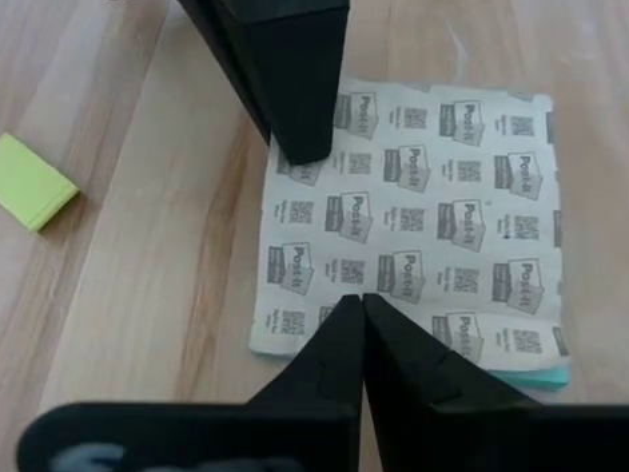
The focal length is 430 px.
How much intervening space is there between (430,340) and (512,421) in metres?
0.041

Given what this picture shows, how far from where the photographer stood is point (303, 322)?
11.7 centimetres

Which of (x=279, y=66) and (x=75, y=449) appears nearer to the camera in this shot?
(x=75, y=449)

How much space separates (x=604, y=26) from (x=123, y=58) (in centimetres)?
19.0

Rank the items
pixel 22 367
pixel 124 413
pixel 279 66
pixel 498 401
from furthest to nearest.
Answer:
pixel 22 367 → pixel 279 66 → pixel 498 401 → pixel 124 413

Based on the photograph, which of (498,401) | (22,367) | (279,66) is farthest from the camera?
(22,367)

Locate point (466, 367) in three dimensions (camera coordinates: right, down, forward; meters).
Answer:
(0.024, 0.021, 0.069)

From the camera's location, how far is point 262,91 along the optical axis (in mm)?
99

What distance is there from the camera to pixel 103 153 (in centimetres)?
16.3

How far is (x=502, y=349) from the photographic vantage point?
0.108 meters

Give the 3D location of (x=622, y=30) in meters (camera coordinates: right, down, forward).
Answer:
(0.116, -0.077, 0.160)

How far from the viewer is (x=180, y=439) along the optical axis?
35 millimetres

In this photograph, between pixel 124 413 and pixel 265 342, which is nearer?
pixel 124 413

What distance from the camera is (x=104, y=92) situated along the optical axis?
0.567 ft

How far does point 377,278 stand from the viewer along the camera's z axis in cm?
11.5

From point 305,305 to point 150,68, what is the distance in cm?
12.3

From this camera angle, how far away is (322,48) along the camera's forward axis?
0.095m

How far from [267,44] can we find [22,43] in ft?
0.513

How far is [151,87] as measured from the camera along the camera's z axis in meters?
0.172

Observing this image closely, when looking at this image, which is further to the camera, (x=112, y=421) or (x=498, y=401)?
(x=498, y=401)

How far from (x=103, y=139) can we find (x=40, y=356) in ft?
0.263

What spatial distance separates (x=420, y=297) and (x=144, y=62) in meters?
0.145

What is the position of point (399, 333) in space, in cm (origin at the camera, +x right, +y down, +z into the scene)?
(1.6, 1.9, 8.2)
